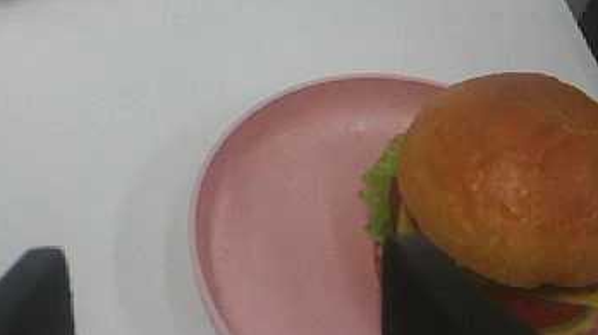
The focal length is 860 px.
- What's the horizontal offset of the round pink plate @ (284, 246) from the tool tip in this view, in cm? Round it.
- right by 4 centimeters
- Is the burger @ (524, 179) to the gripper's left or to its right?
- right
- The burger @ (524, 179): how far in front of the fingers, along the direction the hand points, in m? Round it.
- 0.20 meters
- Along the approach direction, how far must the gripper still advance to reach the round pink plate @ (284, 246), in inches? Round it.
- 10 inches
